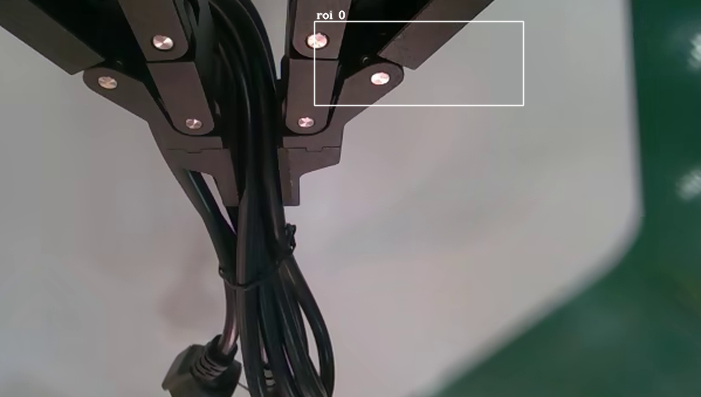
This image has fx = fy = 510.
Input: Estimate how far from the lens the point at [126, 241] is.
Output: 26.3 cm
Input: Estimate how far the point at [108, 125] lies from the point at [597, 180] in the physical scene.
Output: 36.6 cm
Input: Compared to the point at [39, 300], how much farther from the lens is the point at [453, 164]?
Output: 9.1 cm
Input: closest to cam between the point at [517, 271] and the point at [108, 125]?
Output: the point at [108, 125]
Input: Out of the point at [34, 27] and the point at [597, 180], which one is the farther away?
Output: the point at [597, 180]
